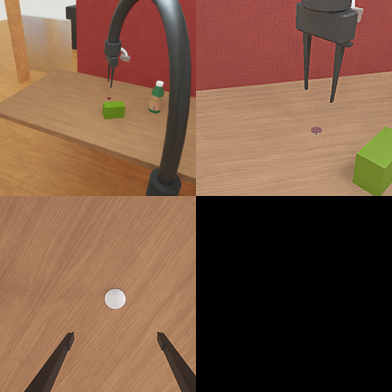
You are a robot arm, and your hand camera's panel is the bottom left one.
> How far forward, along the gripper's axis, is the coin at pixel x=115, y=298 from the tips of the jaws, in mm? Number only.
81
